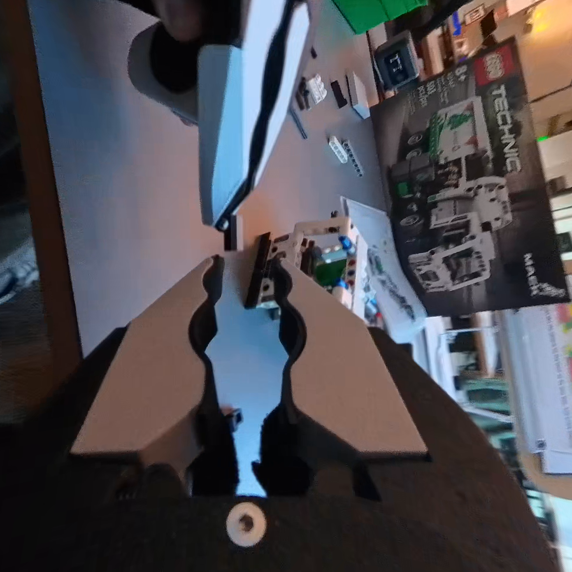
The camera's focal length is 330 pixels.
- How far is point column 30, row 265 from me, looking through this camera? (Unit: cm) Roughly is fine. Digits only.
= 65
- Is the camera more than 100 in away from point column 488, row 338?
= No
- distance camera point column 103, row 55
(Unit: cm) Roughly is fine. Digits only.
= 16
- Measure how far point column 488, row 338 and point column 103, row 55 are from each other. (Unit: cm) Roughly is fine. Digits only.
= 222
